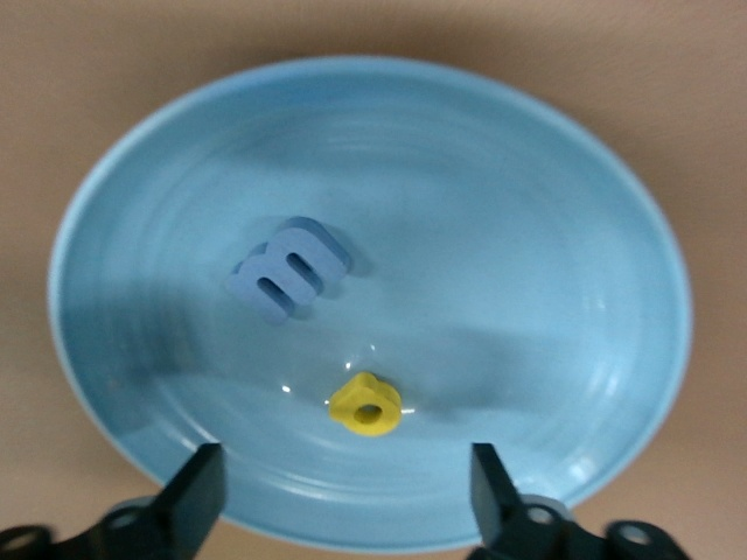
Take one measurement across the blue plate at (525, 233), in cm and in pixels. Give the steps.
Actual size ≈ 18.3 cm
Edges: (49, 305), (691, 305)
Size in pixels = 691 - 49 = 642 px
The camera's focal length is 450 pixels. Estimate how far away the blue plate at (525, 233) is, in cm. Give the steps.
Distance from the camera = focal length × actual size / size in pixels = 450 × 18.3 / 642 = 12.8 cm
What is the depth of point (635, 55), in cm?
11.6
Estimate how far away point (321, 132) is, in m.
0.12
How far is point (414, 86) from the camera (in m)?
0.10
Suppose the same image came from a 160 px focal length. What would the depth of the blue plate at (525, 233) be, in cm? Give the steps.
Distance from the camera = focal length × actual size / size in pixels = 160 × 18.3 / 642 = 4.6 cm
